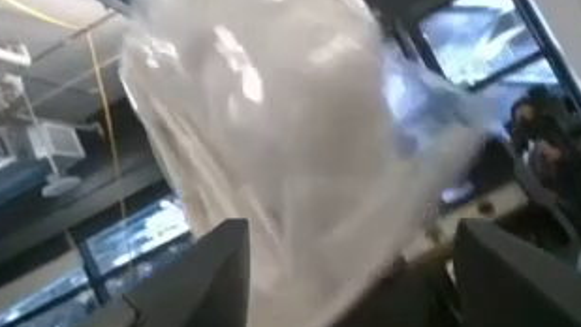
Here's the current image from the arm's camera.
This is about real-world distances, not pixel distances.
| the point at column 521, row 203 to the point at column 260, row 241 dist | 0.125 m |
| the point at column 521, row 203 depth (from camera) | 0.215 m |
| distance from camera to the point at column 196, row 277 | 0.080 m |
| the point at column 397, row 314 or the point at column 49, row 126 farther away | the point at column 49, row 126 |
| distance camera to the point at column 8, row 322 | 4.826 m |
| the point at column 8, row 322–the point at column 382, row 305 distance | 5.272 m |
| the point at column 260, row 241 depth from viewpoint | 0.127 m |
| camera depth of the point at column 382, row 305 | 0.196 m |
